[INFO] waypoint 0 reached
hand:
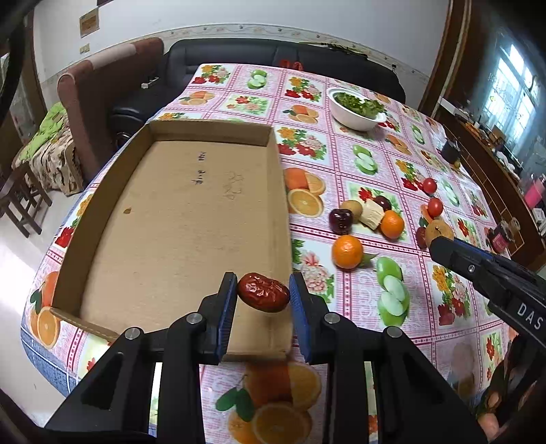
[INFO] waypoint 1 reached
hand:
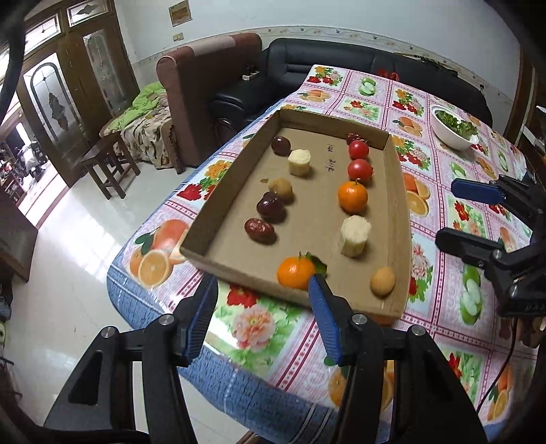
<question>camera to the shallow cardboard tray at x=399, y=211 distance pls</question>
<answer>approx. 20.6 centimetres</answer>
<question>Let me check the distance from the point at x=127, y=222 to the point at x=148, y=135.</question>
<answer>approx. 71.4 centimetres</answer>
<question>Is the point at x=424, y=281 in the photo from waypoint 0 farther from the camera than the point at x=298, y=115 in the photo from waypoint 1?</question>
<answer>no</answer>
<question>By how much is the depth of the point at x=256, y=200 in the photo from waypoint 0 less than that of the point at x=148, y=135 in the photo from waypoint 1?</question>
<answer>116.9 centimetres</answer>
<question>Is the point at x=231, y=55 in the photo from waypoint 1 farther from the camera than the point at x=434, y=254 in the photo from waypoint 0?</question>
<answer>yes</answer>
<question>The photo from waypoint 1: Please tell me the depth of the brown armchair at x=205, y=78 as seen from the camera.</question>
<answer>approx. 109.2 centimetres</answer>
